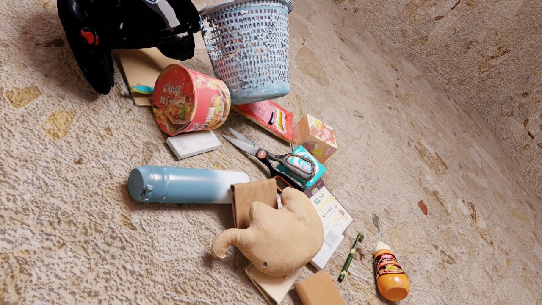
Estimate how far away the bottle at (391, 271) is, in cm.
88.5
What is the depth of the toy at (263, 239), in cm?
68.0
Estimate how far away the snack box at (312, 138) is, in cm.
104.9
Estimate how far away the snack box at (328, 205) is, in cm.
87.8
